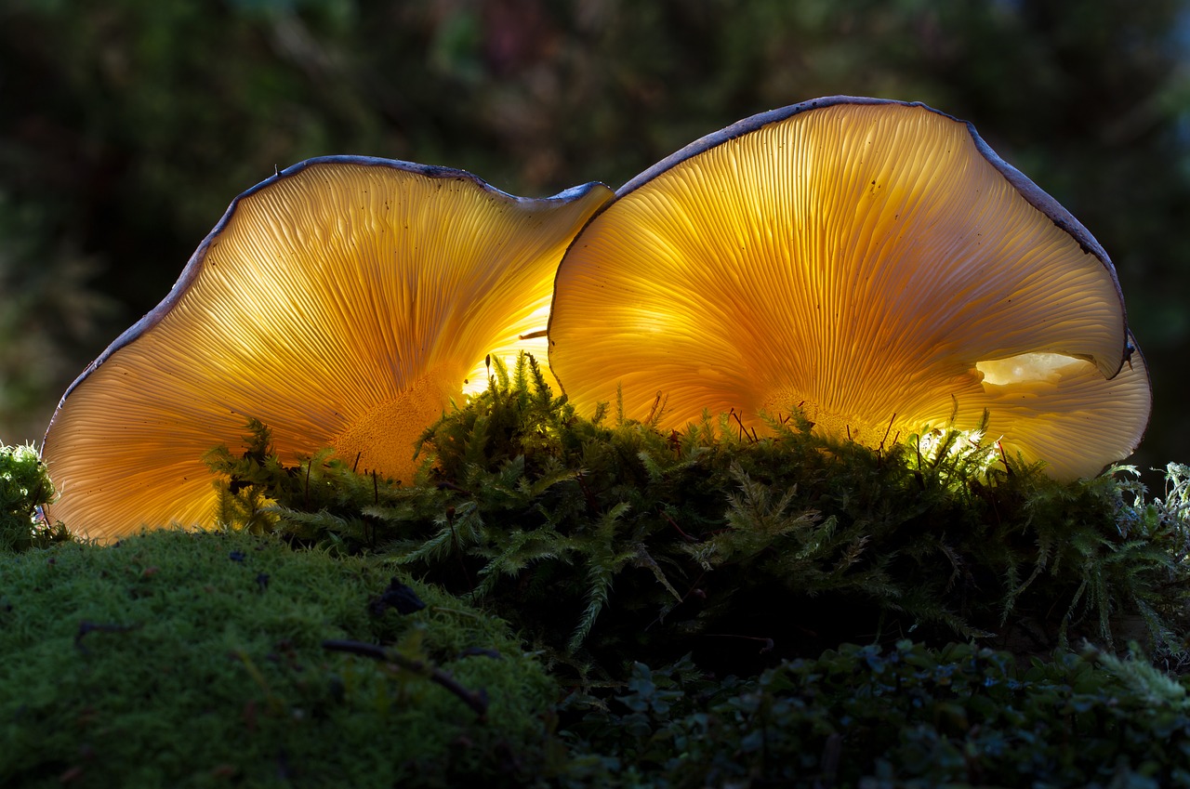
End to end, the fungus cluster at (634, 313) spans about 15.1cm.
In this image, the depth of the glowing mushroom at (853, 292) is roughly 17.4cm.
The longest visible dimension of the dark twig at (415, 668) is 1.9cm.
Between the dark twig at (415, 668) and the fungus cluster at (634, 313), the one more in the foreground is the dark twig.
